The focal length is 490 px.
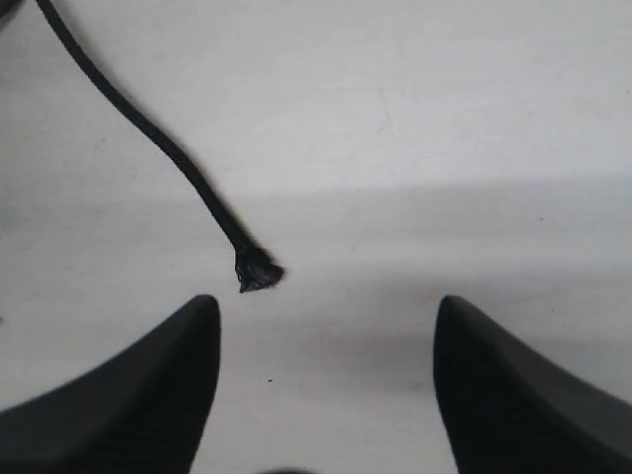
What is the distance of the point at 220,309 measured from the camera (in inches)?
9.81

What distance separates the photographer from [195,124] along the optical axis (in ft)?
0.801

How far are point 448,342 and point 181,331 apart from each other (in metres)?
0.058

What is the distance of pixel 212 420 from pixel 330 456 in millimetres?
64

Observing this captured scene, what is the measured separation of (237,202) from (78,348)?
0.422ft

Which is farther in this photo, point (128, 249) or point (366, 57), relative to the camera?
point (128, 249)

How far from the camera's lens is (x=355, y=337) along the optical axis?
23.1 centimetres

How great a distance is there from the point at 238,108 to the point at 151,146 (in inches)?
2.05

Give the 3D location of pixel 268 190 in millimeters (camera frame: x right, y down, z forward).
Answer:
(-23, -13, 237)

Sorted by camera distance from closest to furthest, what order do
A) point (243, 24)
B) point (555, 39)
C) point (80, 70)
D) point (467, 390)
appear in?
point (467, 390), point (555, 39), point (243, 24), point (80, 70)

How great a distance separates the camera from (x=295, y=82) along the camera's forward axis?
228 millimetres

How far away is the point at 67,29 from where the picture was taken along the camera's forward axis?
0.255m

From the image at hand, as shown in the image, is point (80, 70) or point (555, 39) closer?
point (555, 39)

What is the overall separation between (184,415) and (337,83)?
166mm

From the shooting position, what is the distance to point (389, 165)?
22.0 centimetres

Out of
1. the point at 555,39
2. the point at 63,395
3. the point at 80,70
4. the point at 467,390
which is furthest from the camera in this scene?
the point at 80,70

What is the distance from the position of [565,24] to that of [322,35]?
3.95 inches

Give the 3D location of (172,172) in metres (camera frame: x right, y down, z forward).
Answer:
(-0.073, -0.023, 0.250)

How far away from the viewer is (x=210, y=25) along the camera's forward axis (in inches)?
9.34

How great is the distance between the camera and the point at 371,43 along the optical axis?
0.217 meters

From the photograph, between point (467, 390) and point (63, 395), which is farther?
point (467, 390)

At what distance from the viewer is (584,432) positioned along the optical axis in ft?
0.205

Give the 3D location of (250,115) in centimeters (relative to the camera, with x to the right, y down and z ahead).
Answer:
(-3.1, -5.0, 23.6)
